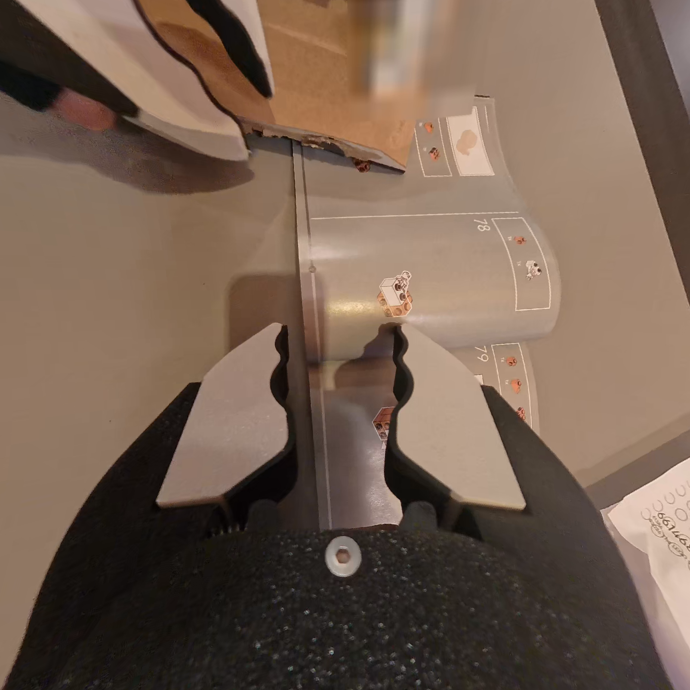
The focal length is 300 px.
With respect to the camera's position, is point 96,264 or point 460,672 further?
point 96,264

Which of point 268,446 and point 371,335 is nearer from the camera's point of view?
point 268,446

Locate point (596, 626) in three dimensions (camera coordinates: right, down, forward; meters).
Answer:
(0.038, 0.043, 0.046)

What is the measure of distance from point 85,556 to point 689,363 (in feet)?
0.994

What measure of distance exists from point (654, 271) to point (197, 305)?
287 mm

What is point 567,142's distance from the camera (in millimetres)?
206

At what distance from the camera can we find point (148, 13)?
160mm

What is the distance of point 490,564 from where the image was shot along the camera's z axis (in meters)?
0.049

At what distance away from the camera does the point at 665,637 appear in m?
0.147

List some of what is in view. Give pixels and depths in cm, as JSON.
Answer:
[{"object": "booklet", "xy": [430, 261], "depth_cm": 14.8}]

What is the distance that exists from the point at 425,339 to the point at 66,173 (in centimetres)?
20.8

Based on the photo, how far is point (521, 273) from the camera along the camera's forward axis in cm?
15.0

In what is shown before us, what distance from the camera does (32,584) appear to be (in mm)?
136

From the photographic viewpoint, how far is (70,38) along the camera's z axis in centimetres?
8.2

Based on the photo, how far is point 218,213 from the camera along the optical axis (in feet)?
0.560

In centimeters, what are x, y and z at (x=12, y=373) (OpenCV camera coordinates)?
(-16.4, 1.4, 14.6)

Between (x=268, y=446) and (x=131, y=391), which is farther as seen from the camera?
(x=131, y=391)

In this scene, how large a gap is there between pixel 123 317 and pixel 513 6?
330 mm
